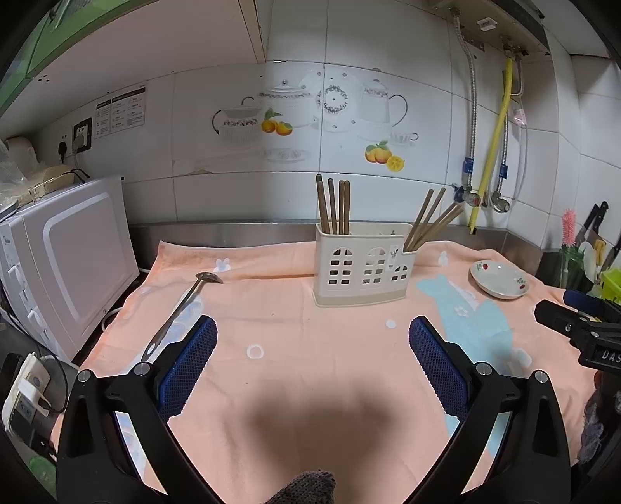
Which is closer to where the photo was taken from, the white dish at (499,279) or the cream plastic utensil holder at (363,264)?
cream plastic utensil holder
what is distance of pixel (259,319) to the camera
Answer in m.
0.384
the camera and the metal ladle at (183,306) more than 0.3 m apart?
yes
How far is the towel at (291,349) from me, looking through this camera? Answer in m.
0.330
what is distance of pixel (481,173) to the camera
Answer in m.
0.522
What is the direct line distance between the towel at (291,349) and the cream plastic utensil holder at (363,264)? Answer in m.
0.185
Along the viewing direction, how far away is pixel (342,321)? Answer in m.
0.395
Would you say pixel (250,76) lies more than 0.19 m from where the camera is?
yes
